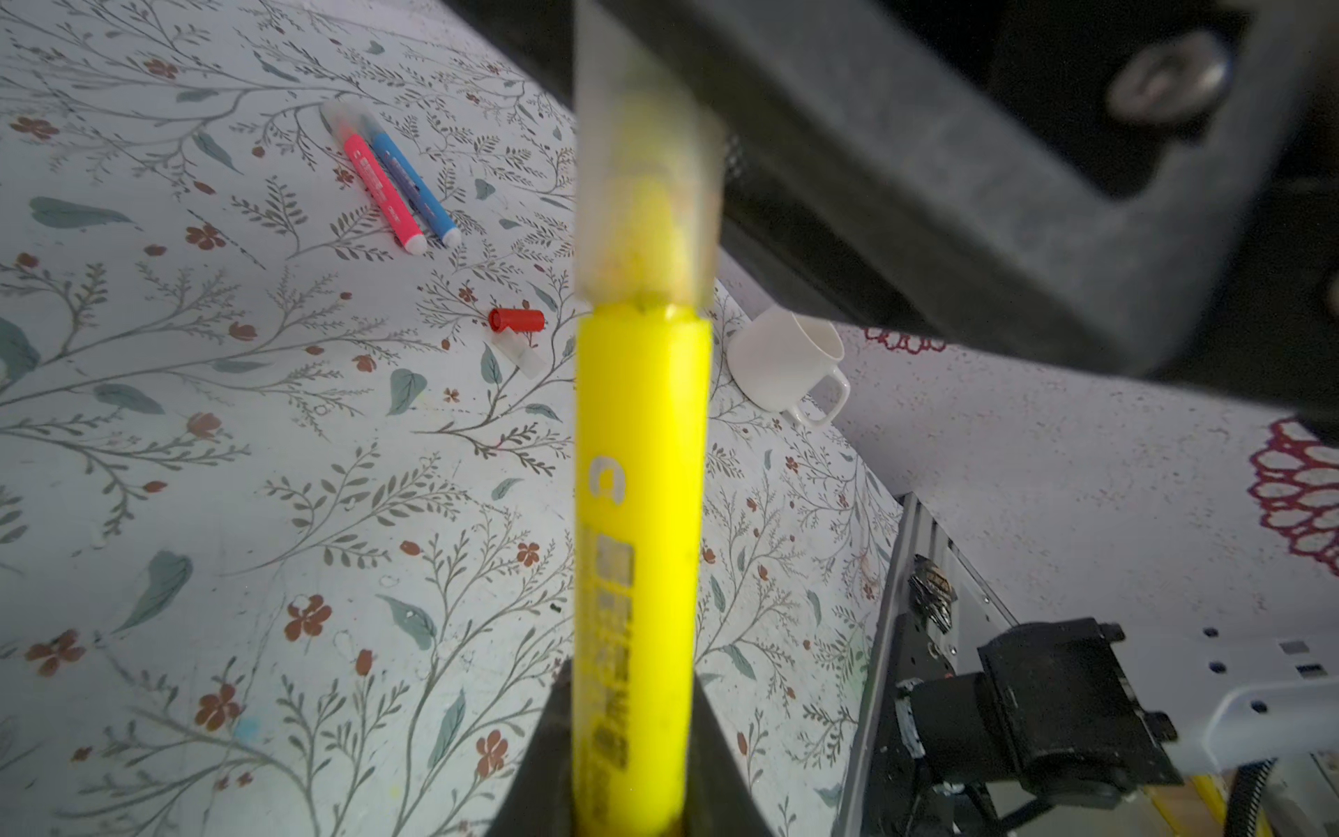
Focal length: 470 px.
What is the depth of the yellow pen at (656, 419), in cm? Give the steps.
Real span ≈ 1.5 cm
Opposite edges: (576, 419), (706, 419)
Span in pixels = 706 - 576 = 130 px
Distance = focal length · real span / span in pixels = 470 · 1.5 / 130 = 5.4 cm
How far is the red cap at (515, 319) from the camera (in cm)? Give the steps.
Real span ≈ 4.0 cm
Opposite edges: (489, 319), (544, 321)
Span in pixels = √((544 - 489)² + (321 - 319)²) = 55 px
Distance = focal length · real span / span in pixels = 470 · 4.0 / 55 = 34.2 cm
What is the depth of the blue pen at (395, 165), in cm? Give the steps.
Real span ≈ 12.2 cm
Opposite edges: (360, 118), (456, 245)
Span in pixels = √((456 - 360)² + (245 - 118)²) = 159 px
Distance = focal length · real span / span in pixels = 470 · 12.2 / 159 = 36.1 cm
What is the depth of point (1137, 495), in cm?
49.3
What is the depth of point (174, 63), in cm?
29.8
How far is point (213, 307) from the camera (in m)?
0.24
